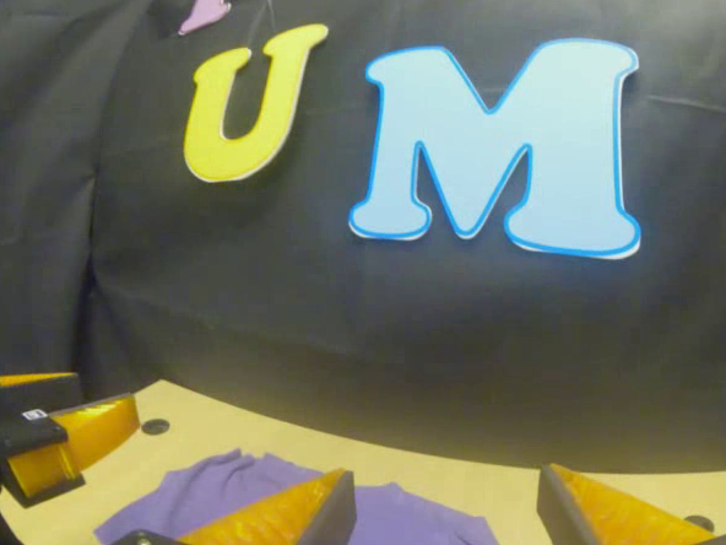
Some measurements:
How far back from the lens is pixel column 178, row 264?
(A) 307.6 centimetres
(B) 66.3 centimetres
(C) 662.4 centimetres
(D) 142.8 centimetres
(B) 66.3 centimetres
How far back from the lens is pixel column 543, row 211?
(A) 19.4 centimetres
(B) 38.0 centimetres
(B) 38.0 centimetres
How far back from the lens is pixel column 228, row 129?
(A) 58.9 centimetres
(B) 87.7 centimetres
(A) 58.9 centimetres
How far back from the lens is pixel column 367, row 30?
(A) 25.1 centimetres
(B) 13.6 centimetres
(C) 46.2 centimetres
(C) 46.2 centimetres
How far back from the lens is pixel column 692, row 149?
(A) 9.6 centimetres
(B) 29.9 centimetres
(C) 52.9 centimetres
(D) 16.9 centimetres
(B) 29.9 centimetres
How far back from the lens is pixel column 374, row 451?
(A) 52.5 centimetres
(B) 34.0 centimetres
(A) 52.5 centimetres
